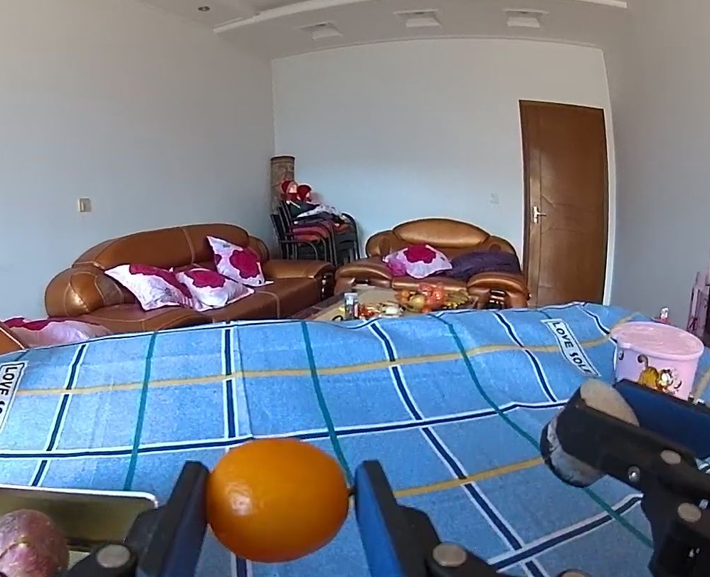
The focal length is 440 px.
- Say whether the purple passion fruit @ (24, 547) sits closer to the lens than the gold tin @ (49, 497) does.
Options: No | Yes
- Yes
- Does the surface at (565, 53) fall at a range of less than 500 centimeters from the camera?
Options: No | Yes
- Yes
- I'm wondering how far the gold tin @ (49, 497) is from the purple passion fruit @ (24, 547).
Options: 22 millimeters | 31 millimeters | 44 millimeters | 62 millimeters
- 44 millimeters
